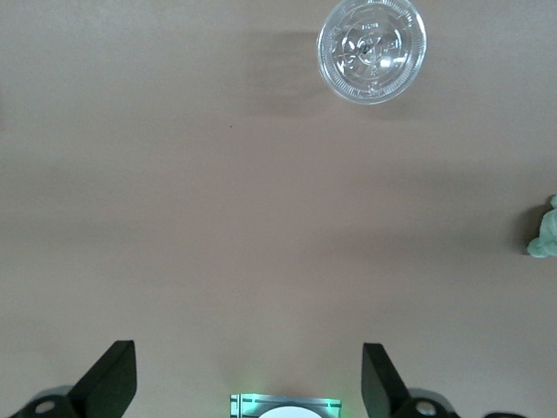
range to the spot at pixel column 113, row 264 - 59.7 cm
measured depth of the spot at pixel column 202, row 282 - 60.3 cm
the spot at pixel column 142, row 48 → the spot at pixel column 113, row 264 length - 32.2 cm
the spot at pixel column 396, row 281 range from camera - 59.1 cm
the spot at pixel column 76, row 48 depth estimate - 49.2 cm
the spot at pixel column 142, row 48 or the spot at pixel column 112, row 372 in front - the spot at pixel column 112, row 372
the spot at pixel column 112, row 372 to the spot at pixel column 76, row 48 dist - 49.3 cm
